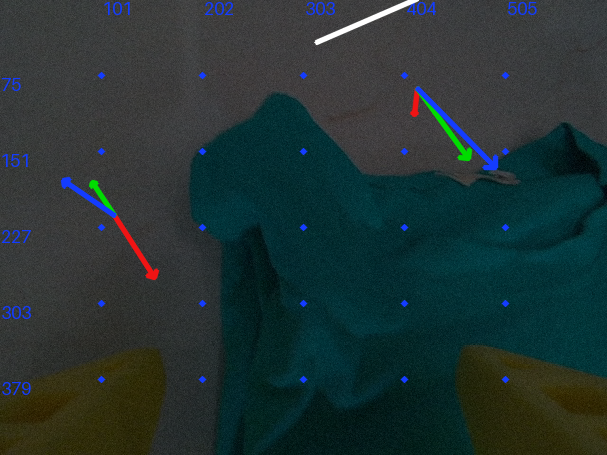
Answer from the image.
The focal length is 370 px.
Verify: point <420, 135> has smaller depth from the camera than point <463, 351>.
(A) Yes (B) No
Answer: (B) No
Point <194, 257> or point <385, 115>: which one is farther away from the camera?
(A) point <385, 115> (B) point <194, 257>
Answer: (A) point <385, 115>
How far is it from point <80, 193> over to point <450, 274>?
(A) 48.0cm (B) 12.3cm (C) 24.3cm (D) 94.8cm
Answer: (B) 12.3cm
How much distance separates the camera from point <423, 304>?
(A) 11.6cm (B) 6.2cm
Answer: (A) 11.6cm
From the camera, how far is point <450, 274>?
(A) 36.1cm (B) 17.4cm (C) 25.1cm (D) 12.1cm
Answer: (D) 12.1cm
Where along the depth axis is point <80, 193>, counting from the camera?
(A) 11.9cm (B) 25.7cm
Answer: (A) 11.9cm
